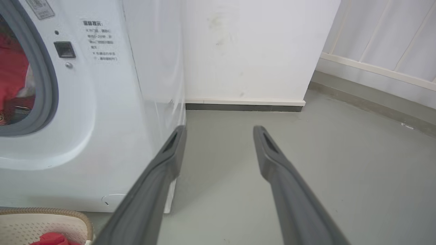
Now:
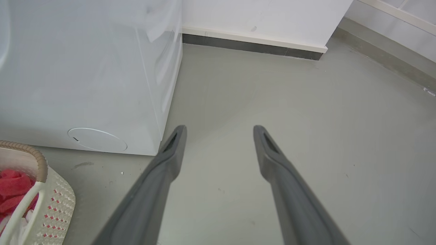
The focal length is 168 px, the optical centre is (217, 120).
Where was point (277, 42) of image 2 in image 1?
[262, 102]
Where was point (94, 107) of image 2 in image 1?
[127, 177]
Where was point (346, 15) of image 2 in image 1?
[318, 70]
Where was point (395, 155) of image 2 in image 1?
[382, 191]
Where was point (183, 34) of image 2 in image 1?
[186, 104]
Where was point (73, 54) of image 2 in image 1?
[122, 148]
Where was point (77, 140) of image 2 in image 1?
[108, 204]
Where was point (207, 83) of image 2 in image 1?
[208, 142]
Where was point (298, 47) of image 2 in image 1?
[280, 104]
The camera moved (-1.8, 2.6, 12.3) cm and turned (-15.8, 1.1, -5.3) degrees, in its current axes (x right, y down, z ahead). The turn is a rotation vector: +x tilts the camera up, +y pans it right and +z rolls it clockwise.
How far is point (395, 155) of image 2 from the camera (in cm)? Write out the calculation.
In image 1: (382, 191)
Lens distortion: too large to triangulate
Estimated depth ≈ 53.4 cm
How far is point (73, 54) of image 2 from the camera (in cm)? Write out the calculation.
In image 1: (122, 148)
Lens distortion: too large to triangulate
Estimated depth ≈ 19.0 cm
